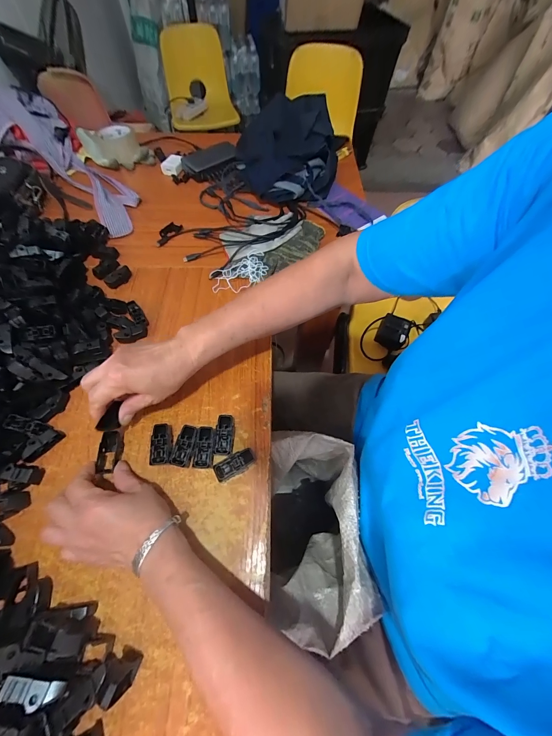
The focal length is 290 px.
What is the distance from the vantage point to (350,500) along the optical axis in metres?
0.38

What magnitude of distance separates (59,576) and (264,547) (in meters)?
0.22

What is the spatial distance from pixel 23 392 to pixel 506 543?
506mm

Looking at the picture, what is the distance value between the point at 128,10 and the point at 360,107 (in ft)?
4.90

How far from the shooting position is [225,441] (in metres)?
0.36

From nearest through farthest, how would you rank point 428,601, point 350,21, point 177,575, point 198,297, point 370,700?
point 428,601 → point 177,575 → point 370,700 → point 198,297 → point 350,21

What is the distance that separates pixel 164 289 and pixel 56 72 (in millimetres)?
1085

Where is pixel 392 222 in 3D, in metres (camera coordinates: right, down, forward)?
(0.122, -0.155, 0.306)

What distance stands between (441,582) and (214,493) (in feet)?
0.77

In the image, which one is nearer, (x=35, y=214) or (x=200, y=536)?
(x=200, y=536)

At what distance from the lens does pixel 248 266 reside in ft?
1.64

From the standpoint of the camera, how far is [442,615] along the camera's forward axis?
0.683ft

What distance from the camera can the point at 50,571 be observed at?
1.009ft

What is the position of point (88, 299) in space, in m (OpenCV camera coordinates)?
(-0.296, -0.109, 0.442)

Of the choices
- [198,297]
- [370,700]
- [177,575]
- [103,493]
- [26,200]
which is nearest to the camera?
[177,575]

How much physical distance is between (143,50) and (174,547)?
2.86 m

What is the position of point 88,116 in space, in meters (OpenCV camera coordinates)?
(-0.766, -1.024, 1.127)

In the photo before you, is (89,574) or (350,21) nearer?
(89,574)

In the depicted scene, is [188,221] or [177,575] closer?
[177,575]

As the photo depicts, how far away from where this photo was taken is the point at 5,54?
38.07 inches

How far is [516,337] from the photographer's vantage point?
0.21 meters

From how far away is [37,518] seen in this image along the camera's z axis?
0.33 metres

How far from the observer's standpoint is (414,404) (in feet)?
0.92
